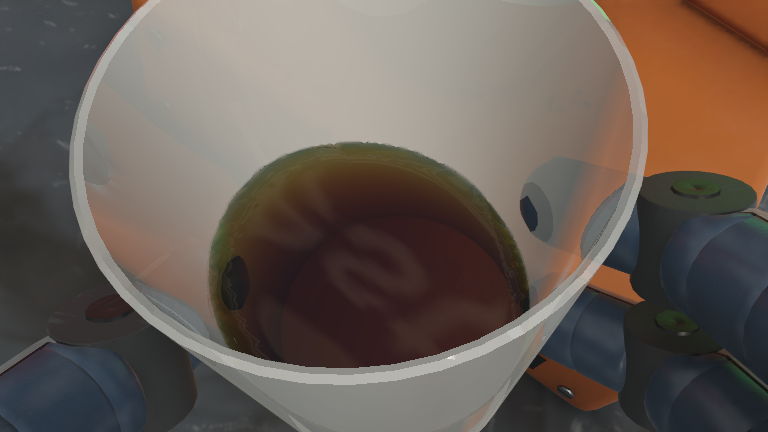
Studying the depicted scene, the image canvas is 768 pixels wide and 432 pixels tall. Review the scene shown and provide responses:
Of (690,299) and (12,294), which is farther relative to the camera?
(12,294)

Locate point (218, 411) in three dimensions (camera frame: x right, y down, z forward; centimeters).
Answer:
(-5.7, 6.8, 24.1)

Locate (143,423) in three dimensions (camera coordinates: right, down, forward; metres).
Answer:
(-0.034, 0.030, 0.099)

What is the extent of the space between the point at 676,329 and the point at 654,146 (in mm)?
148

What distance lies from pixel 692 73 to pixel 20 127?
0.260 meters

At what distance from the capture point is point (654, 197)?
10.0 cm

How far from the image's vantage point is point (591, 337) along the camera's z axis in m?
0.116

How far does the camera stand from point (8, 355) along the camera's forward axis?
23.5cm

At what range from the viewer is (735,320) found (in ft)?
0.272

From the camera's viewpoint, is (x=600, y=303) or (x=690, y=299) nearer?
(x=690, y=299)

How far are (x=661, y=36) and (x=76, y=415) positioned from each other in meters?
0.250

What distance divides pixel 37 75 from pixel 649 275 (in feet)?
0.869

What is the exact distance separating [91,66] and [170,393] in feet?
0.742

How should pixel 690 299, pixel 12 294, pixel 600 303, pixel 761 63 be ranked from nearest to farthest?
pixel 690 299 → pixel 600 303 → pixel 12 294 → pixel 761 63

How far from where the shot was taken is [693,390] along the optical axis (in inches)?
3.87

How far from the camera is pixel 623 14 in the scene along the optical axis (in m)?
0.269

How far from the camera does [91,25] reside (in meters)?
0.301

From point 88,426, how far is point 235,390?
160 millimetres

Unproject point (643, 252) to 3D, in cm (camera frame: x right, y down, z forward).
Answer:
(3.8, 0.5, 10.2)

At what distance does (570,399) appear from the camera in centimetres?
25.9

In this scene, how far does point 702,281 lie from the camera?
89mm

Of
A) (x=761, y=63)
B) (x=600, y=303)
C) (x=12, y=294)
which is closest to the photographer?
(x=600, y=303)
